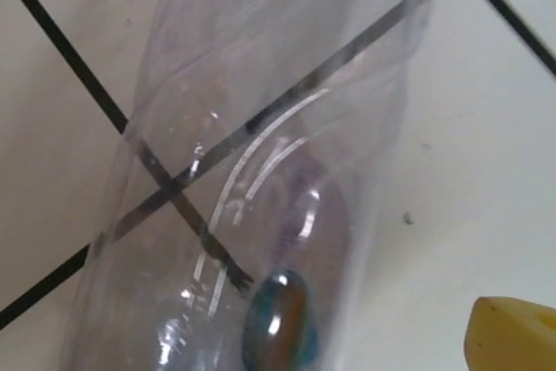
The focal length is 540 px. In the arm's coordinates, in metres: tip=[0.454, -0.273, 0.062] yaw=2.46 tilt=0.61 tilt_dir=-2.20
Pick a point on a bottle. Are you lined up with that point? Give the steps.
Bottle: at (217, 296)
Going straight down, the gripper lands at: (224, 284)
Error right in the image ≈ -0.002 m
Error up in the image ≈ -0.003 m
Image right, in the arm's axes = (cos(yaw), sin(yaw)) = (cos(2.46), sin(2.46)) = (-0.777, 0.630)
Image up, in the arm's axes = (-sin(yaw), cos(yaw)) = (-0.630, -0.777)
Move = error right · image right + error up · image up = -0.002 · (-0.777, 0.630) + (-0.003) · (-0.630, -0.777) = (0.003, 0.001) m
Target = tip + move = (0.454, -0.273) + (0.003, 0.001) = (0.457, -0.272) m
Distance to move = √(0.003² + 0.001²) = 0.003 m
Lined up (within 0.02 m)? 0.003 < 0.02, so yes
